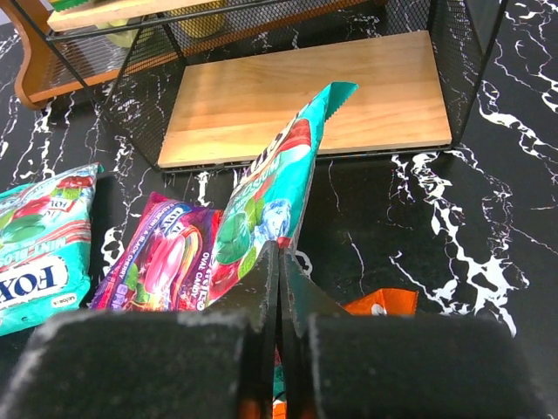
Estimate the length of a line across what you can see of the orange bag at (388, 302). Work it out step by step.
Real size ≈ 4.5 cm
Endpoints: (349, 302), (417, 302)
Size in the image = 417 - 349 = 68 px
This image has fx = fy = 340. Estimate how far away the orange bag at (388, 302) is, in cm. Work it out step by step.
Distance from the camera = focal length × real size / size in the image = 340 × 4.5 / 68 = 22.5 cm
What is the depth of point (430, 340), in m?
0.033
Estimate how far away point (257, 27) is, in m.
0.426
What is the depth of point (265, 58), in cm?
39.7
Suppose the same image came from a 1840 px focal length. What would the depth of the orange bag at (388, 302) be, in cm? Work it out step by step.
Distance from the camera = focal length × real size / size in the image = 1840 × 4.5 / 68 = 121.8 cm
